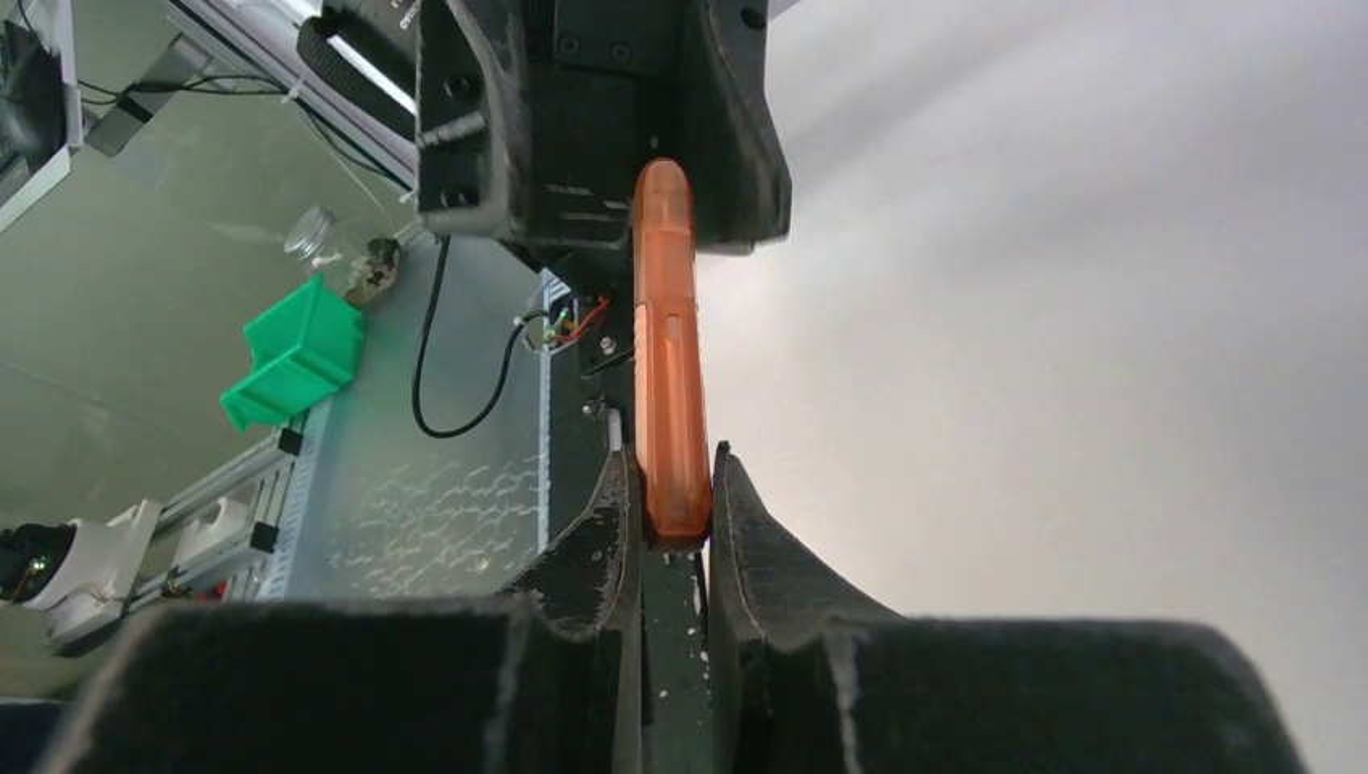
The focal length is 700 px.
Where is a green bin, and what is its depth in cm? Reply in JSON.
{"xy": [305, 337], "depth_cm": 76.6}
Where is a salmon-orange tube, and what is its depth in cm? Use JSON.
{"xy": [671, 423], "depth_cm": 12.7}
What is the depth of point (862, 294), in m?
0.467
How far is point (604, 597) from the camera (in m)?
0.076
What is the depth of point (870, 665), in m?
0.035
